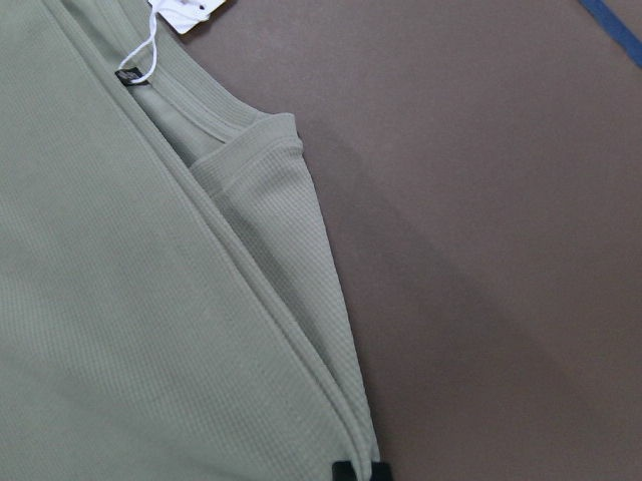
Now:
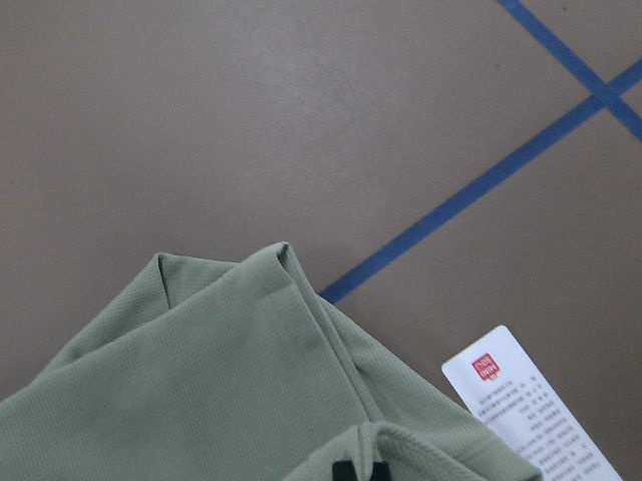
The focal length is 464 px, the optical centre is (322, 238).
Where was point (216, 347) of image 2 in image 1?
out of view
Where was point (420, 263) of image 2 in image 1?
out of view
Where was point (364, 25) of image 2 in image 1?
out of view
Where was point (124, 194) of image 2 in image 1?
out of view
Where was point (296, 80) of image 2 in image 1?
out of view
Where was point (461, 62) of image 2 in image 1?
out of view
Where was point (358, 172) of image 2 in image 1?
out of view
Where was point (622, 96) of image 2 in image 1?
out of view
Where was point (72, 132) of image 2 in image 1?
out of view
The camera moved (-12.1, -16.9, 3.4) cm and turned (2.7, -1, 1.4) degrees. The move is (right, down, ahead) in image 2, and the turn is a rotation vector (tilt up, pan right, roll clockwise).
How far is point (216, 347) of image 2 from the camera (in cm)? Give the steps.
In image 1: out of view, so can't triangulate
Estimated depth ≈ 22.7 cm
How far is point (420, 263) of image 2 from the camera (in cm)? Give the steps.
In image 1: out of view, so can't triangulate
Estimated depth ≈ 24.1 cm
